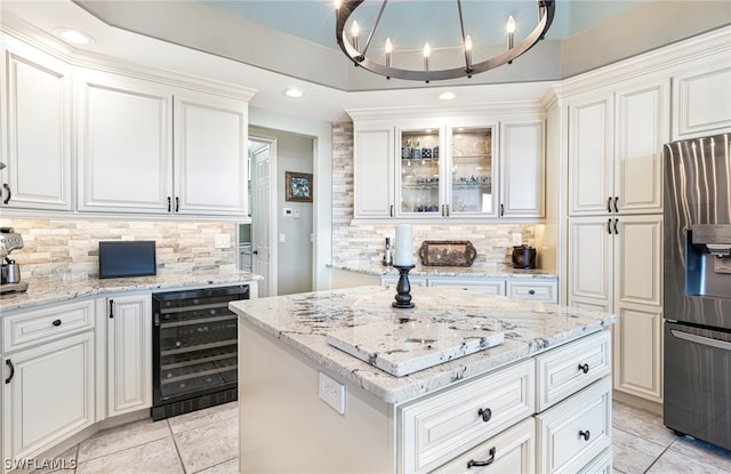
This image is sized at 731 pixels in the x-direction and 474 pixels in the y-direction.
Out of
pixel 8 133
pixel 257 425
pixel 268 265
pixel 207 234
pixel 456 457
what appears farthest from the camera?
pixel 268 265

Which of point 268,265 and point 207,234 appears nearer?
point 207,234

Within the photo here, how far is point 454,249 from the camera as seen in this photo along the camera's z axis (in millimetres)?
3752

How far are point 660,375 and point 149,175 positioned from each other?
3.84 metres

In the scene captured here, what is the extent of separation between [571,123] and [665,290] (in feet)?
4.73

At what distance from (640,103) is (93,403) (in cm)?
411

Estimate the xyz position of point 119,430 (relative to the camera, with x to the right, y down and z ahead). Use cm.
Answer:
(-159, 124, 234)

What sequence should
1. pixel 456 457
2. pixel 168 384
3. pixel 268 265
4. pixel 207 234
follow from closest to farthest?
pixel 456 457, pixel 168 384, pixel 207 234, pixel 268 265

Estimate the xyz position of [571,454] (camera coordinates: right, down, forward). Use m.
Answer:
(0.75, 0.79, 1.32)

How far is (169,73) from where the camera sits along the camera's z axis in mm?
2650

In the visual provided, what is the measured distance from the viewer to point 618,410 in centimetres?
262

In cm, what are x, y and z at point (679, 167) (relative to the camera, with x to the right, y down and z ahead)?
(193, -43, 223)

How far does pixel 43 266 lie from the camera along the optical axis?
242 cm

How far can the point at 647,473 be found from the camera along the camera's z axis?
1953 mm

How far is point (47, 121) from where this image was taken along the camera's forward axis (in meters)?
2.21

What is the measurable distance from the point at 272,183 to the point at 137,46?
2321mm

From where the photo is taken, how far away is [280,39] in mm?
2740

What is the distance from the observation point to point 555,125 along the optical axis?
3.13m

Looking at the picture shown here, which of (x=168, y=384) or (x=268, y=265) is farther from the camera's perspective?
(x=268, y=265)

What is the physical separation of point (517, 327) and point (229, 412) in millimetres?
2187

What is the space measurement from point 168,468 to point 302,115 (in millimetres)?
3102

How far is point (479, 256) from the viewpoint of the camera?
378cm

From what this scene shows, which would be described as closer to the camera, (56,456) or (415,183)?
(56,456)
